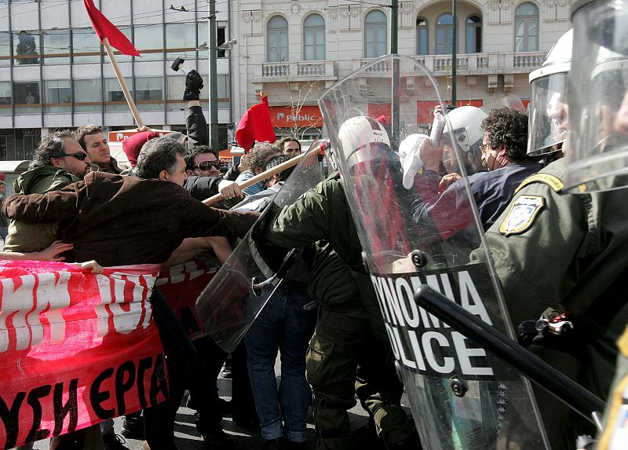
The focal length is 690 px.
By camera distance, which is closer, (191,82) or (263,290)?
(263,290)

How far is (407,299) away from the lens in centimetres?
178

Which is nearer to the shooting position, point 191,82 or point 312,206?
point 312,206

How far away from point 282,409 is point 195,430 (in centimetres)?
79

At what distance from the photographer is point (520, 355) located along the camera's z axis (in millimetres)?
1293

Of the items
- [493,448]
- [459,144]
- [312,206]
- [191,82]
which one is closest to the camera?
[493,448]

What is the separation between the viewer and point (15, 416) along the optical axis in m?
2.98

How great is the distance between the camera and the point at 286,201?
10.7ft

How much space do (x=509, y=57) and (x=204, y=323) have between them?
26653 millimetres

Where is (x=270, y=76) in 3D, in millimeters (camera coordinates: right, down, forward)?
(-1843, -6277, 29203)

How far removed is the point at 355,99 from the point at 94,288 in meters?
1.84

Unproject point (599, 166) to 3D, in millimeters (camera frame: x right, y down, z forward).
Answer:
(437, -90, 1058)

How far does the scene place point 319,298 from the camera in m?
3.37

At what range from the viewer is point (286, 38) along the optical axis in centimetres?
2950

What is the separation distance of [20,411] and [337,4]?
2726cm

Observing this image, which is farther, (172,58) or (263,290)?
(172,58)

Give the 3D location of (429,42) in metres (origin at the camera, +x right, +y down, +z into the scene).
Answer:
(4.78, -7.60, 28.67)

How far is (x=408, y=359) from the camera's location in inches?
71.0

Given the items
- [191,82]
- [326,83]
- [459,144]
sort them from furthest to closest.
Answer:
[326,83] → [191,82] → [459,144]

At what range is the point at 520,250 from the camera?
68.6 inches

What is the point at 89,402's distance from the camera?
10.5ft

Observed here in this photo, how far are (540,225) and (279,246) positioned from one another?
5.40 ft

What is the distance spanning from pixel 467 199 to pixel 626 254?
43cm
